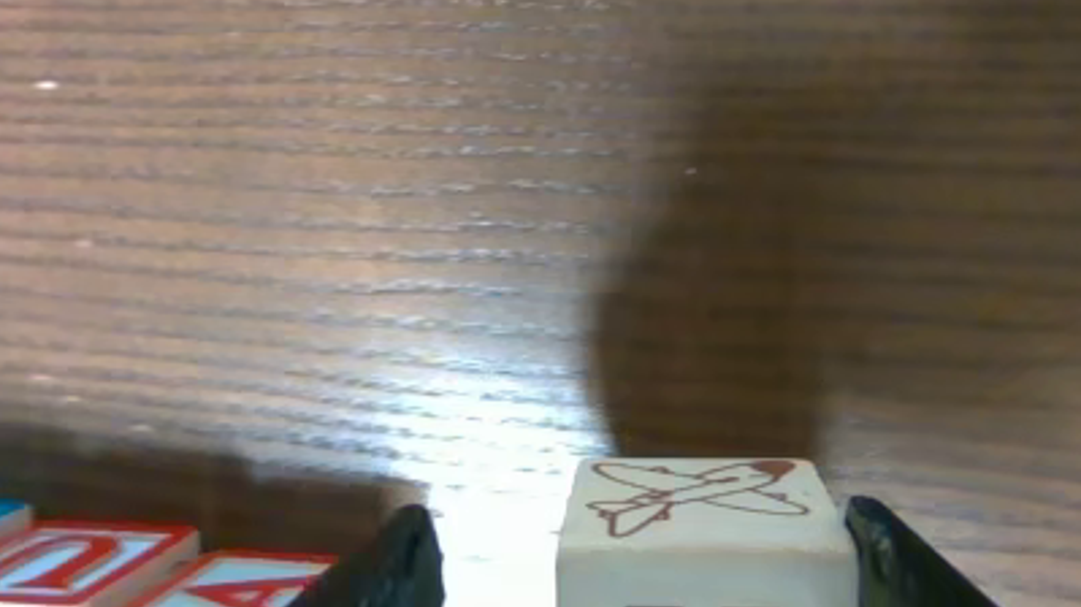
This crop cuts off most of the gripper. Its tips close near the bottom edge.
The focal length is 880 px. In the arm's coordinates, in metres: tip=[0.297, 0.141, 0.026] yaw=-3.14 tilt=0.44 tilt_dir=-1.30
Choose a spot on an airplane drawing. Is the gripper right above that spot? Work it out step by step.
Airplane drawing: pixel (730, 486)
Going straight down, the gripper lands at: (621, 579)
Gap right in the image ≈ 0.012 m
Gap up in the image ≈ 0.008 m
Image right, in the arm's axes = (cos(yaw), sin(yaw)) = (cos(-3.14), sin(-3.14)) = (-1.000, -0.002)
Image up, in the arm's axes = (-sin(yaw), cos(yaw)) = (0.002, -1.000)
Move = gap right × image right + gap up × image up = 0.012 × (-1.000, -0.002) + 0.008 × (0.002, -1.000) = (-0.012, -0.008) m
Goal = tip + move = (0.297, 0.141) + (-0.012, -0.008) = (0.285, 0.133) m
Distance to move = √((-0.012)² + (-0.008)²) = 0.014 m
Lined up (within 0.02 m)? 0.014 < 0.02, so yes
